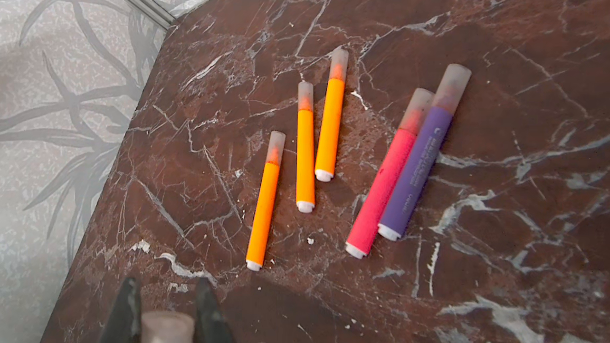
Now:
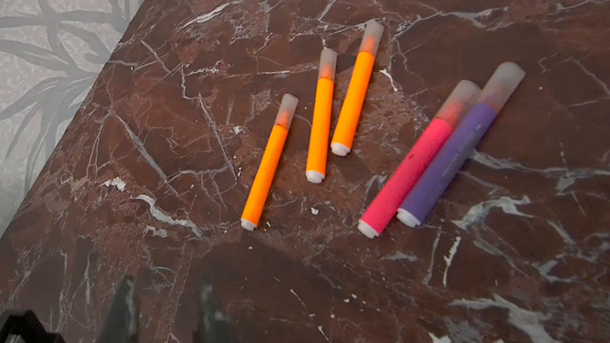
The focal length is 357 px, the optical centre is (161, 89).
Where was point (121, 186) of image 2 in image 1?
[146, 247]
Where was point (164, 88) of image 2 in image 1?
[175, 146]
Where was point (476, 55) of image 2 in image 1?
[429, 62]
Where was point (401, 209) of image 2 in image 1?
[380, 225]
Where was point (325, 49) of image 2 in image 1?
[302, 82]
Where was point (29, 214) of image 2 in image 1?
[71, 291]
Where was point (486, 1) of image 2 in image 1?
[431, 10]
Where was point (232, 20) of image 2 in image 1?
[225, 70]
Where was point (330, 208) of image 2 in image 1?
[323, 235]
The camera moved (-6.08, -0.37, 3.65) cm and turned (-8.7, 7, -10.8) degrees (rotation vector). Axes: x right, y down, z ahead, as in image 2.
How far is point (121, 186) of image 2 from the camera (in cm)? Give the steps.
Match in image 1: (146, 247)
Lens distortion: small, but non-square pixels can throw off triangulation
Depth ≈ 48.3 cm
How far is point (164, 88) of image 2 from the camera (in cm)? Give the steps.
Match in image 1: (175, 146)
Lens distortion: small
Corrected for the turn = (175, 146) rotated by (8.7, -7, 10.8) degrees = (126, 89)
Disparity in x = 126 - 164 = -38 px
Pixels from centre = 126 - 161 = -35 px
Depth = (focal length * move right - pixels from centre * move ahead) / disparity = (357 * (-6.08) - (-35) * 3.65) / (-38) = (-2170.56 - (-127.75)) / (-38) = -2042.81 / (-38) = 53.8 cm
